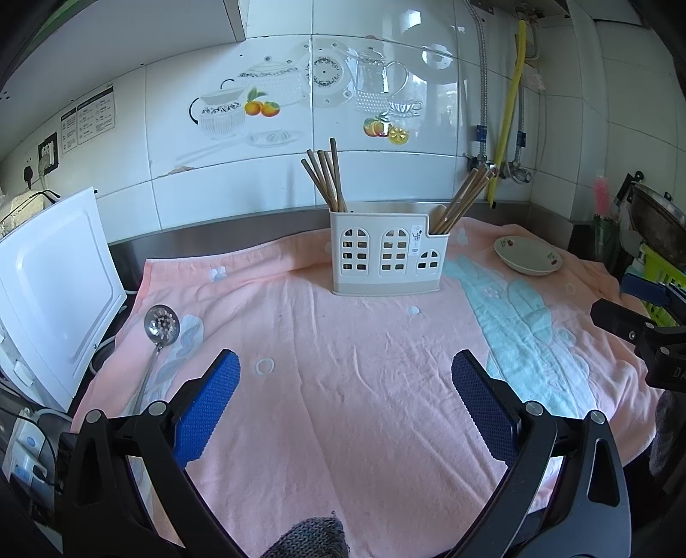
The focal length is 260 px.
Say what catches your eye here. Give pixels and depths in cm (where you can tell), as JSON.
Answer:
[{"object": "pink towel", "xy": [343, 365], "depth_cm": 31.2}, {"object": "white appliance", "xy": [47, 292]}, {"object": "wok", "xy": [660, 228]}, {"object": "small white dish", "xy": [528, 256], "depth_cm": 55.2}, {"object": "white utensil holder", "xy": [388, 256], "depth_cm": 41.0}, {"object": "steel slotted ladle", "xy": [161, 329], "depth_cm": 32.4}]

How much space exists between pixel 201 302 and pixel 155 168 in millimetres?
280

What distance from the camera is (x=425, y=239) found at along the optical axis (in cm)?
40.0

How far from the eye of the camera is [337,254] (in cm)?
41.1

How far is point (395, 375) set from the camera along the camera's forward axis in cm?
29.7

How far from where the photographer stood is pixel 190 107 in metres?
0.346

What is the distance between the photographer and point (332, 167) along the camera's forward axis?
1.097 ft

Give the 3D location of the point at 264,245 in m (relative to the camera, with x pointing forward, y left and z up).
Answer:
(0.489, 0.156, 0.062)

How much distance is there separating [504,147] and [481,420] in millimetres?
674

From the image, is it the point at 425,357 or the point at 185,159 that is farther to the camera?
the point at 185,159

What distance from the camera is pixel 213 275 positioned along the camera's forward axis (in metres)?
0.470

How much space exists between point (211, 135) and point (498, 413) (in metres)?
0.531

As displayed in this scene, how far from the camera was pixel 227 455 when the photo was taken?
0.199 metres

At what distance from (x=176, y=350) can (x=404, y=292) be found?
0.377 metres

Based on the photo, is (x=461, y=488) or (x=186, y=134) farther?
(x=186, y=134)

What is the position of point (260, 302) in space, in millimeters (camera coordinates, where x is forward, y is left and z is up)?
(422, 141, -41)

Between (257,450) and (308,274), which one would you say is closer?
(257,450)

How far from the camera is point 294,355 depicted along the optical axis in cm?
32.7
